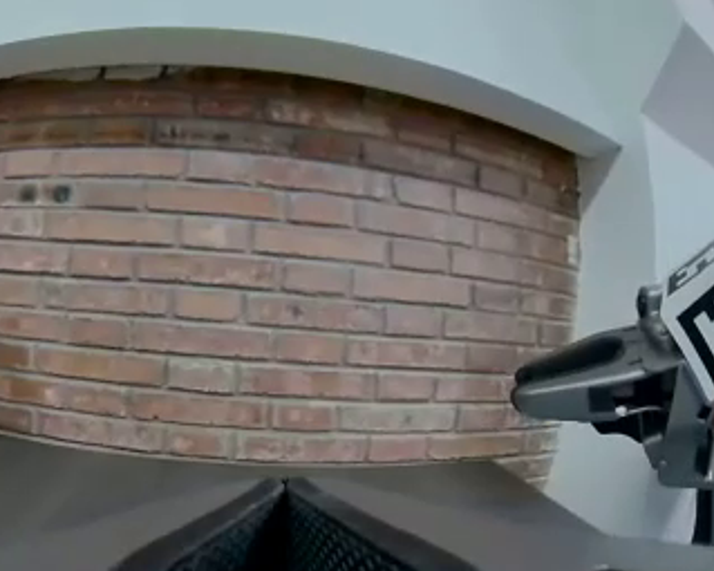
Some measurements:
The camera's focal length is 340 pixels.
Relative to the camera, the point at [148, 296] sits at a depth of 19in.
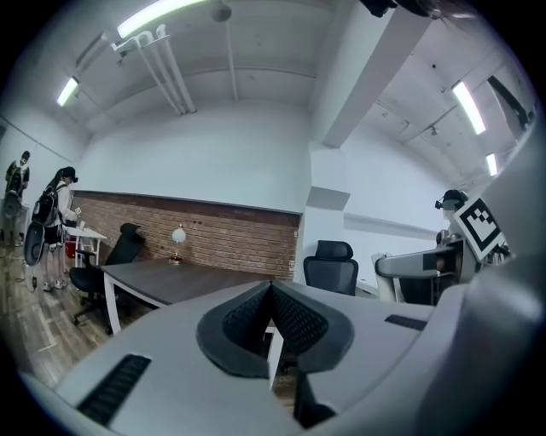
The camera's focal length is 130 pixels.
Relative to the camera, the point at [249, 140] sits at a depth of 55in.
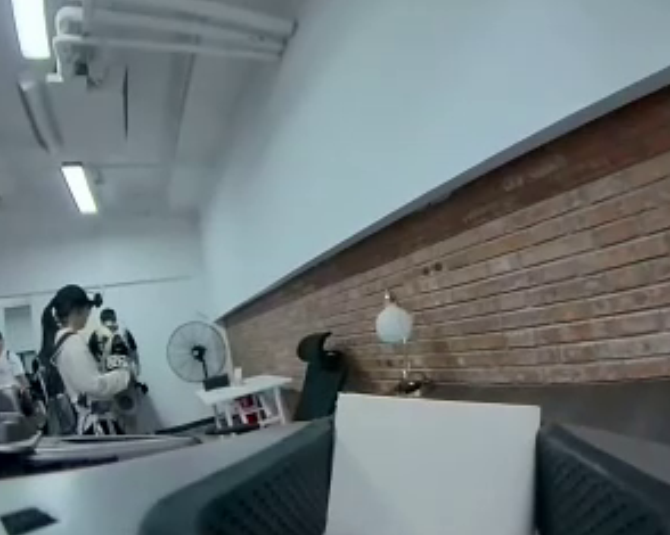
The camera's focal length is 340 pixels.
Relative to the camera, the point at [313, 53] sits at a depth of 67in.
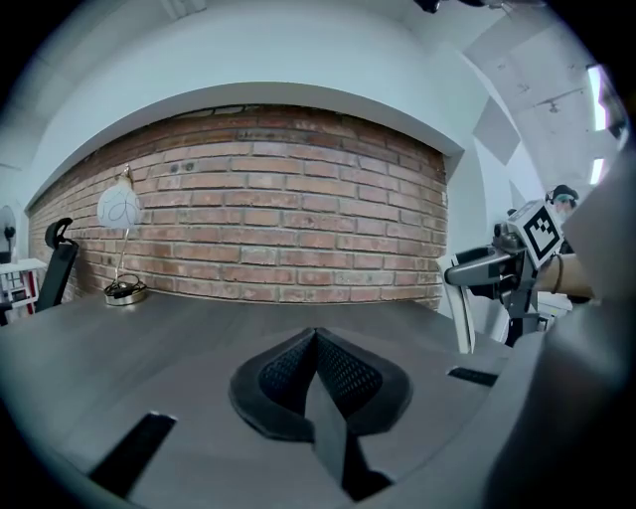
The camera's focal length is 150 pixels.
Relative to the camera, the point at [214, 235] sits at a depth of 17in.
